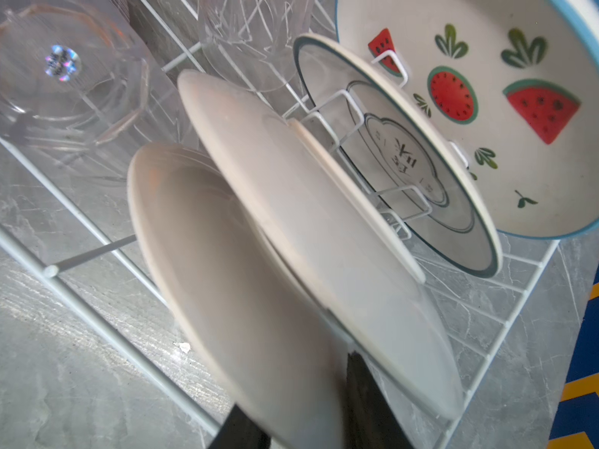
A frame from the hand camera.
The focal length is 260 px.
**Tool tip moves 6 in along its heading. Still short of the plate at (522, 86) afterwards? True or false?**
false

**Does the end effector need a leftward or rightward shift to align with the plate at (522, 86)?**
right

